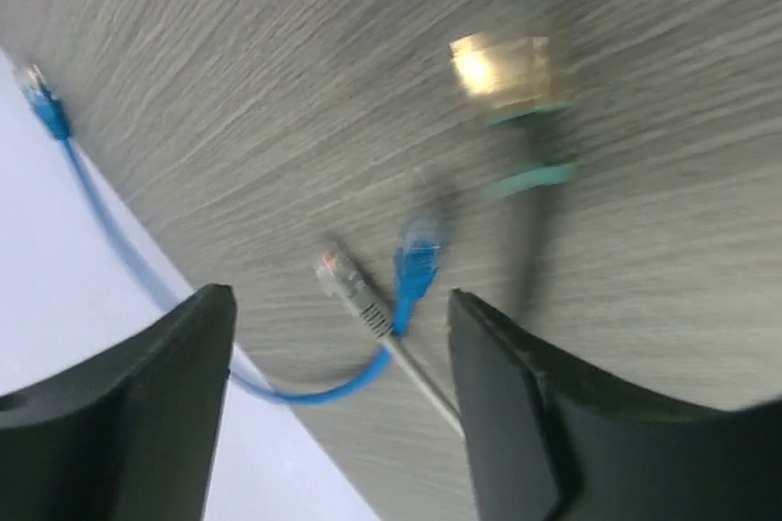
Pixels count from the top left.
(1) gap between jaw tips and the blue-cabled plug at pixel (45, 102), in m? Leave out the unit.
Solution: 0.250
